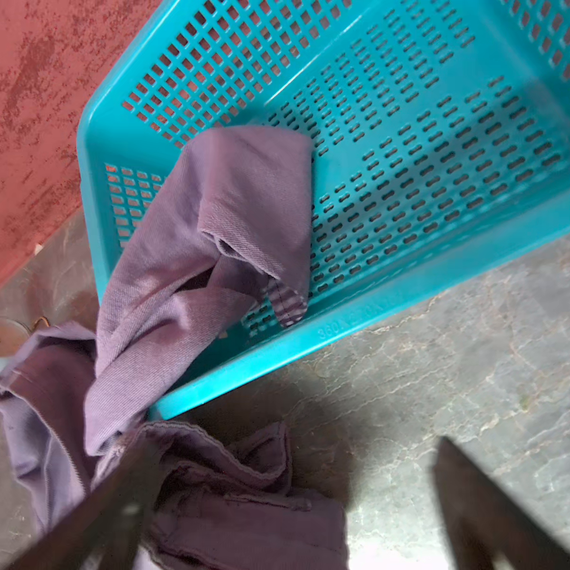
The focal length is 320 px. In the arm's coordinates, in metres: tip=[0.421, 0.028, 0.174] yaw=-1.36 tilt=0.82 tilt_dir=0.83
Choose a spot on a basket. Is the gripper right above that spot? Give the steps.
Basket: pixel (481, 261)
Going straight down, the gripper lands at: (405, 386)
Error right in the picture ≈ 0.054 m
Error up in the picture ≈ 0.058 m
Picture right, in the arm's axes = (cos(yaw), sin(yaw)) = (cos(-1.36), sin(-1.36)) = (0.209, -0.978)
Picture up, in the arm's axes = (-sin(yaw), cos(yaw)) = (0.978, 0.209)
Move = error right × picture right + error up × picture up = 0.054 × (0.209, -0.978) + 0.058 × (0.978, 0.209) = (0.068, -0.041) m
Target = tip + move = (0.421, 0.028) + (0.068, -0.041) = (0.489, -0.013) m
Distance to move = √(0.068² + (-0.041)²) = 0.079 m
Lined up (within 0.02 m)? 0.079 ≥ 0.02, so no
